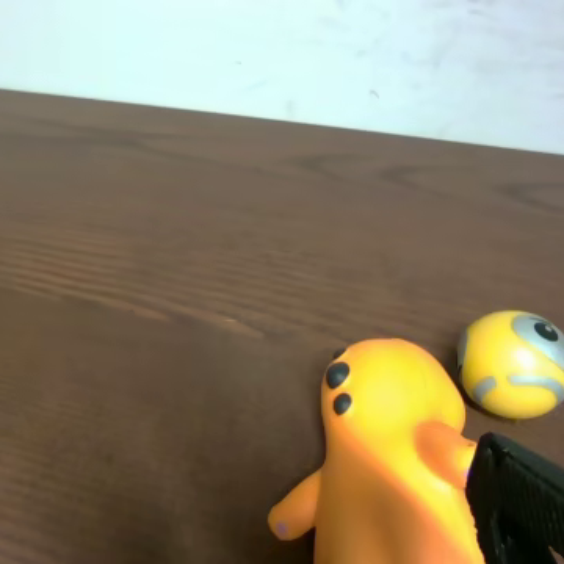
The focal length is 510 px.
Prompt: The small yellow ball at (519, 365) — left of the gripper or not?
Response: nope

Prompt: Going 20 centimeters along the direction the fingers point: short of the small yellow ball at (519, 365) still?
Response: nope

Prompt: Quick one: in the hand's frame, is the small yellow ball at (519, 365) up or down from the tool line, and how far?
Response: 7.6 centimeters down

